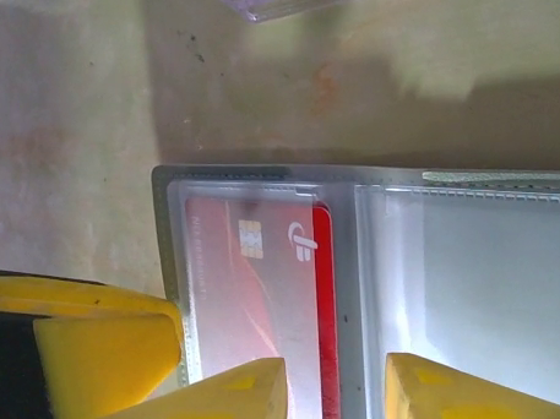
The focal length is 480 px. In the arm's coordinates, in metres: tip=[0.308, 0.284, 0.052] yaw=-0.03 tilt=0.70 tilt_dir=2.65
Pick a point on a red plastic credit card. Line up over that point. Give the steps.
Red plastic credit card: pixel (253, 271)
Going straight down, the gripper lands at: (407, 326)
Gap right in the picture ≈ -0.046 m
Gap up in the picture ≈ 0.008 m
Picture right, in the arm's axes = (cos(yaw), sin(yaw)) = (cos(-0.03), sin(-0.03)) = (1.000, -0.030)
Picture up, in the arm's axes = (-sin(yaw), cos(yaw)) = (0.030, 1.000)
Move = gap right × picture right + gap up × picture up = -0.046 × (1.000, -0.030) + 0.008 × (0.030, 1.000) = (-0.046, 0.009) m
Goal = tip + move = (0.308, 0.284) + (-0.046, 0.009) = (0.262, 0.293) m
Distance to move = √((-0.046)² + 0.009²) = 0.047 m
Lined up to begin with (within 0.02 m)? 0.047 ≥ 0.02, so no
